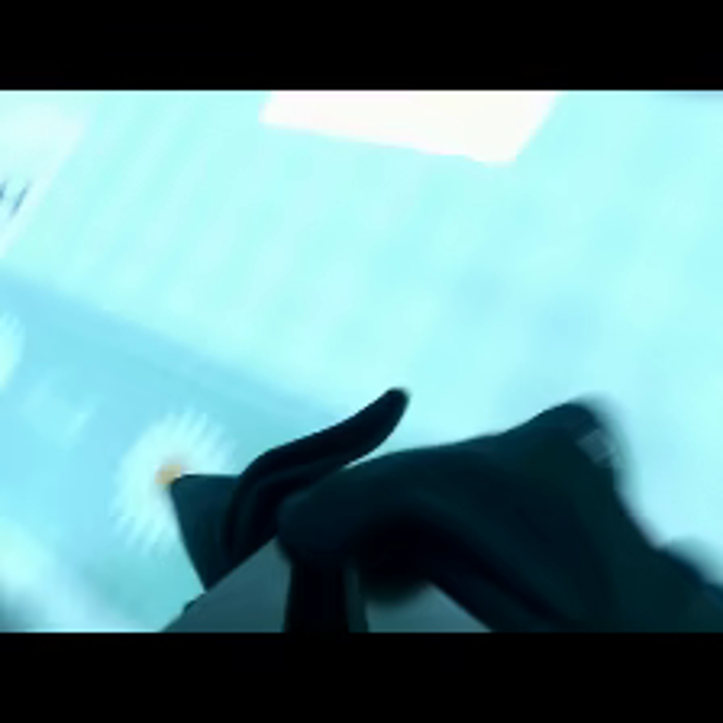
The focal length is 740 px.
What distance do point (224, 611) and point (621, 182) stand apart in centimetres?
54.4

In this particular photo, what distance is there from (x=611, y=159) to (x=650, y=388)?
19.8cm

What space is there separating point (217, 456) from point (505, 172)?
0.333 m

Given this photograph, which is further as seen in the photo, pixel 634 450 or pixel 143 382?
pixel 143 382

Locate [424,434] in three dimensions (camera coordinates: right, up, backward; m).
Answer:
(0.083, -0.024, -0.557)

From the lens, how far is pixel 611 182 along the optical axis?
57.5cm

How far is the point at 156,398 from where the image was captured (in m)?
0.662

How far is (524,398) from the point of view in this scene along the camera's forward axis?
1.756ft

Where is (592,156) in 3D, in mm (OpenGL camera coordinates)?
(220, 194, -587)

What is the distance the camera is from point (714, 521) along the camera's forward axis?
455mm

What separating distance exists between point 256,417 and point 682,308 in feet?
1.082

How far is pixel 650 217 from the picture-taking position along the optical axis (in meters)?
0.551

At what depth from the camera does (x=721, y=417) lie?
0.475m

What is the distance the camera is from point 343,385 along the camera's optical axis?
59.6 centimetres

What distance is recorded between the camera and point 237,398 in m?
0.630

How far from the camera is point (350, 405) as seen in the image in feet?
1.924

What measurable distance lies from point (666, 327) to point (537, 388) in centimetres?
9.5

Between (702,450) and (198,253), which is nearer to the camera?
(702,450)

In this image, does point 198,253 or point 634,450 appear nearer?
point 634,450

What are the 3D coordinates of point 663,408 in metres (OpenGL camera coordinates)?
(0.232, -0.004, -0.493)

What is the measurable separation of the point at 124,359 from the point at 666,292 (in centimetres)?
45.9
